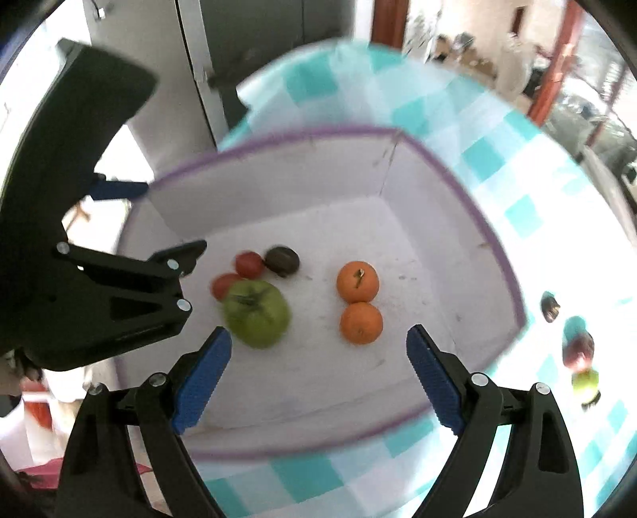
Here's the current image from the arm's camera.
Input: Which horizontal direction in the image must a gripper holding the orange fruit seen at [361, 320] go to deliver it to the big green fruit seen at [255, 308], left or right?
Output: left
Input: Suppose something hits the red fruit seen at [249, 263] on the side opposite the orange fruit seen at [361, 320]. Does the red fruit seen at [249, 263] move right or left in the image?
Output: right
